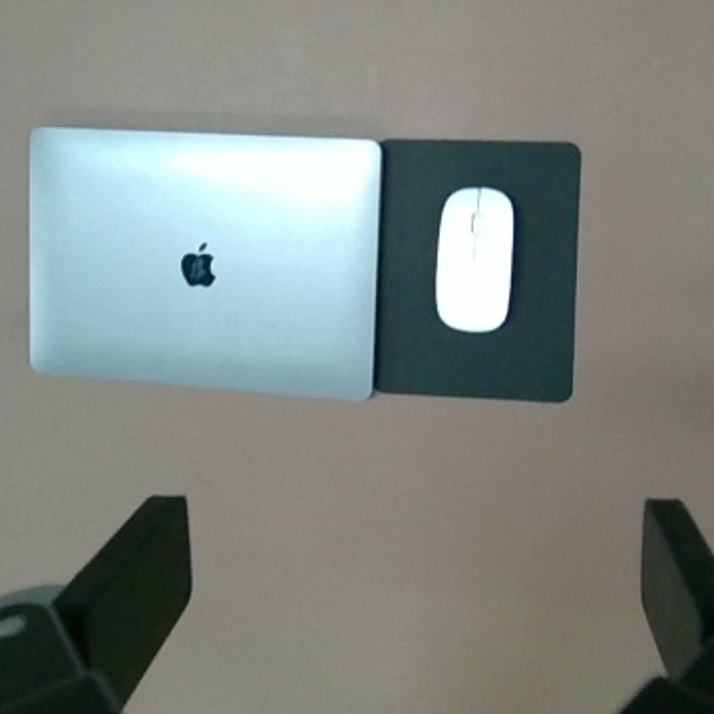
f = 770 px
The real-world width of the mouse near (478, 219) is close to 6.0 centimeters.
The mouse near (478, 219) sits 60.5 centimeters from the camera.
